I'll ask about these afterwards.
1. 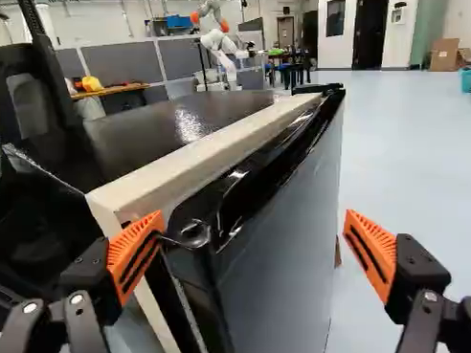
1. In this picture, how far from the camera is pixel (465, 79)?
115.6 inches.
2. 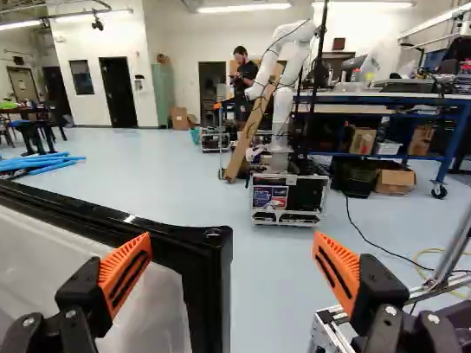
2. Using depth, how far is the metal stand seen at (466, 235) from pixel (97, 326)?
21.8 inches.
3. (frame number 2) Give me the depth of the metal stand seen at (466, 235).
14.1 inches.
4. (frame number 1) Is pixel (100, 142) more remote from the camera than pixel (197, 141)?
Yes.
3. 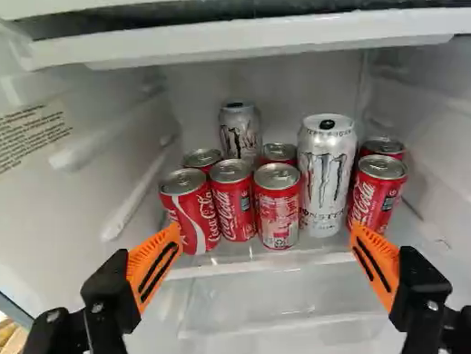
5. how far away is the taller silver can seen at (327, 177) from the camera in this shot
9.0 inches.
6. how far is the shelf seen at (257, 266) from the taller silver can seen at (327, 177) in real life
5.2 inches.
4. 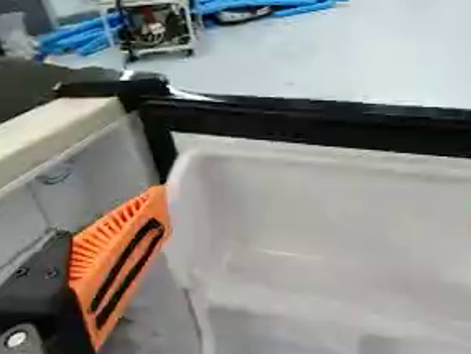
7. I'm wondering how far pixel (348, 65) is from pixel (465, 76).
27.2 inches.
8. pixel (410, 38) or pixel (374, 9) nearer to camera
Pixel (410, 38).
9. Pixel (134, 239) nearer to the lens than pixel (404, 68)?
Yes.
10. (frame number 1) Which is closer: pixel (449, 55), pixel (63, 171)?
Pixel (63, 171).
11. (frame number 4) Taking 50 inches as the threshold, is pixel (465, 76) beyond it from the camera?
Yes.
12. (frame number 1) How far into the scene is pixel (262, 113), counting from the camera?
13.0 inches.
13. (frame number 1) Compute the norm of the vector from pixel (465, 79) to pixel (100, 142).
181.4 inches.
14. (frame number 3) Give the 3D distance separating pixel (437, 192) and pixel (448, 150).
2.2 inches.
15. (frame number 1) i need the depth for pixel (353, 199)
53.1 inches.
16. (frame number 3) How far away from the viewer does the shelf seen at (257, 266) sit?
9.9 inches.
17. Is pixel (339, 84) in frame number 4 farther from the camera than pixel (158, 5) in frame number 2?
No.
